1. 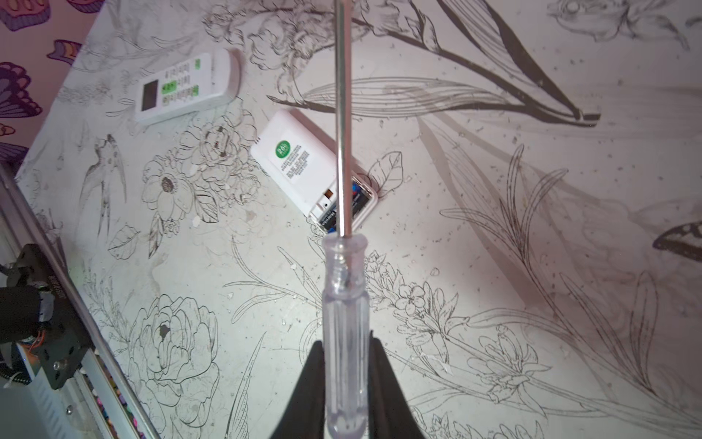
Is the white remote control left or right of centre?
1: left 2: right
1

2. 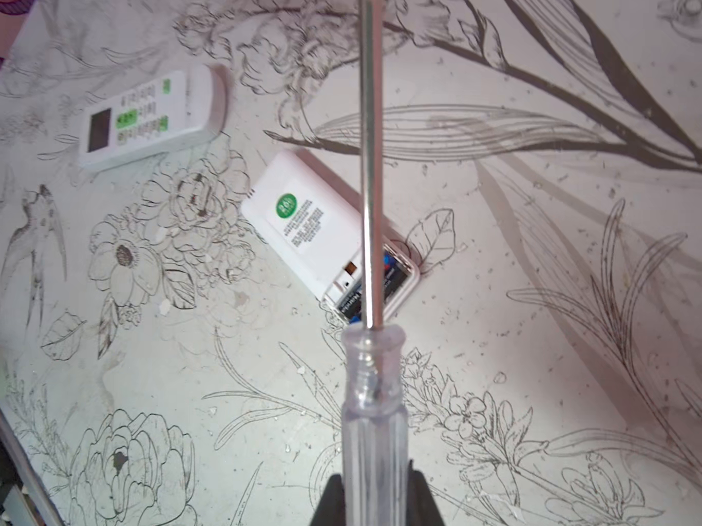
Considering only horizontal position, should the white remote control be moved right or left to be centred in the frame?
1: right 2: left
1

